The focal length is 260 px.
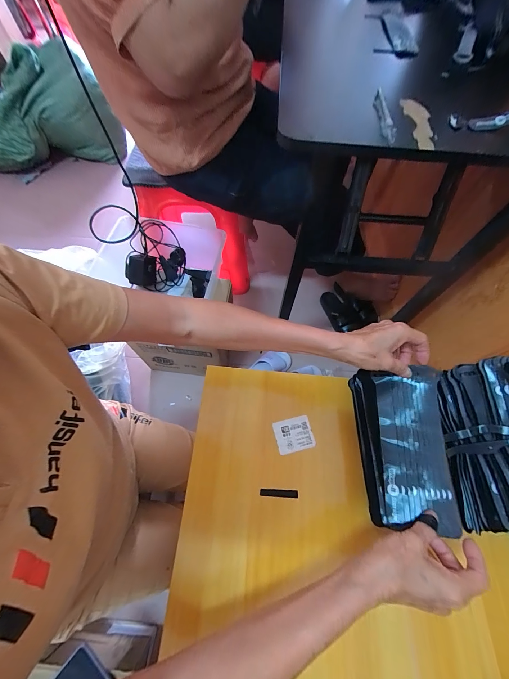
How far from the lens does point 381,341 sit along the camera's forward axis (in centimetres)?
32.5

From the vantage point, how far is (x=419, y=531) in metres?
0.277

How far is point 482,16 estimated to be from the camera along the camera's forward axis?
47.1cm

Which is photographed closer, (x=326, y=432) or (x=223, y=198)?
(x=326, y=432)

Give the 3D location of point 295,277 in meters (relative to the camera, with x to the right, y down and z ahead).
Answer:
(0.112, -0.170, 0.708)

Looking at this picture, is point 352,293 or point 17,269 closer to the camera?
point 17,269

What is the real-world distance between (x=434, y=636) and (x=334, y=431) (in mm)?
267

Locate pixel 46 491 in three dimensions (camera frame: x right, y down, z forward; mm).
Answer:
(-175, 127, 218)

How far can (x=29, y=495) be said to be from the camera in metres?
0.206

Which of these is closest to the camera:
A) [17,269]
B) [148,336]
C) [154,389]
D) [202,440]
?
[17,269]

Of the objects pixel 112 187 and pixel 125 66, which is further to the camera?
pixel 112 187

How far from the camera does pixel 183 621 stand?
310 mm

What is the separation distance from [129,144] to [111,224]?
3.990ft

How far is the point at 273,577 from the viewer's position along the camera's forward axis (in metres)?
0.332

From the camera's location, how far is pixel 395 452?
1.133ft

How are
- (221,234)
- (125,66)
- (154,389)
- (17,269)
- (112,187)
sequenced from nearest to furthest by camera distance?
(17,269)
(125,66)
(221,234)
(154,389)
(112,187)

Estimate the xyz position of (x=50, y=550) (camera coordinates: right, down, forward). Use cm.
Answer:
(-16.6, 17.2, 21.1)

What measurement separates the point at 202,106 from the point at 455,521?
2.626ft

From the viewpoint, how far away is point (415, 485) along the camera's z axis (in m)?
0.324

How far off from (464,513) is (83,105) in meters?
2.114

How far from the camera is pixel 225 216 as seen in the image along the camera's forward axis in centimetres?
82.1

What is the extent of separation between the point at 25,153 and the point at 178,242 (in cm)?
141.5

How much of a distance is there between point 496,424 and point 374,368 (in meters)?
0.179
